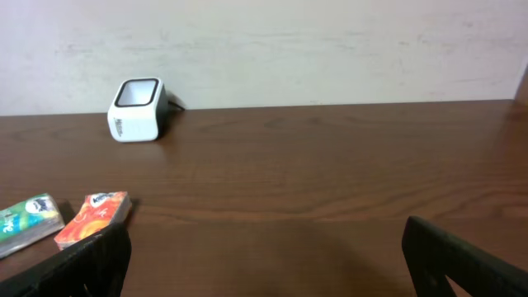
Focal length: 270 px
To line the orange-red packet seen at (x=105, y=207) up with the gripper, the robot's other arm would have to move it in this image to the right.
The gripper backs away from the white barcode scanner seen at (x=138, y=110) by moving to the right.
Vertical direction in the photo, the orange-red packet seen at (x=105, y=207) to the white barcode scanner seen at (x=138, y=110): up.
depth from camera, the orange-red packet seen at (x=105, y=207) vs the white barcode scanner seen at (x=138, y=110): closer
